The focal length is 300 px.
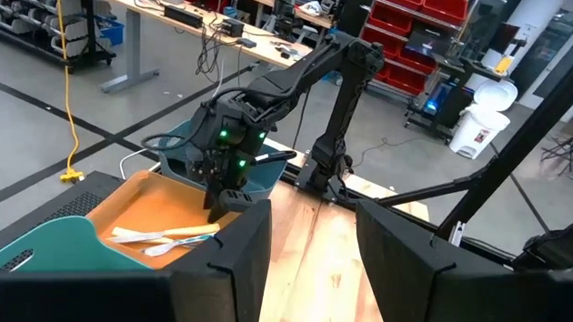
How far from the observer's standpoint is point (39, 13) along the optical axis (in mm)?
2484

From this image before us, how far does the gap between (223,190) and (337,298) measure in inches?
12.62

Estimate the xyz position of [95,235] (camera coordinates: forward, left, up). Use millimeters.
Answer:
(461, 301, -117)

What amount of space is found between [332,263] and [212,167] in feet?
1.172

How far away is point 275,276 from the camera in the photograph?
1.931 feet

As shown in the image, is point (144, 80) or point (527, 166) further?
point (527, 166)

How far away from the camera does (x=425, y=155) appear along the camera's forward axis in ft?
11.219

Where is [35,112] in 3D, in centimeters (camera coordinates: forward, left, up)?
(209.6, 180.0, 34.8)

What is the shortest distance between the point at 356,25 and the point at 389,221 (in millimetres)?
4546

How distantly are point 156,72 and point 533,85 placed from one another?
540.2 centimetres

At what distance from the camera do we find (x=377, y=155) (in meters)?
3.118

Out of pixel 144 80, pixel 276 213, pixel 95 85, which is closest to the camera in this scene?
pixel 276 213

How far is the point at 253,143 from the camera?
499 mm

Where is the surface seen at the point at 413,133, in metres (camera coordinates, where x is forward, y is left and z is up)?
(3.857, -1.669, 0.364)

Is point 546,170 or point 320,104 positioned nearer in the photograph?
point 320,104

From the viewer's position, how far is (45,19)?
247.1 centimetres

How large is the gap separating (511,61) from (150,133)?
3907 mm

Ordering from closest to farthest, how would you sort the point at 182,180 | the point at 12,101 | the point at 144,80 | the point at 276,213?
1. the point at 182,180
2. the point at 276,213
3. the point at 12,101
4. the point at 144,80

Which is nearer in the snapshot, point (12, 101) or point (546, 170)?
point (12, 101)

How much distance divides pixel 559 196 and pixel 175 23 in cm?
462.3

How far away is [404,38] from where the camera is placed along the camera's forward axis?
13.631 feet

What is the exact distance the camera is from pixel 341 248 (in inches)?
27.69

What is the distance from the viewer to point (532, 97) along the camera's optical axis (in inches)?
181.08
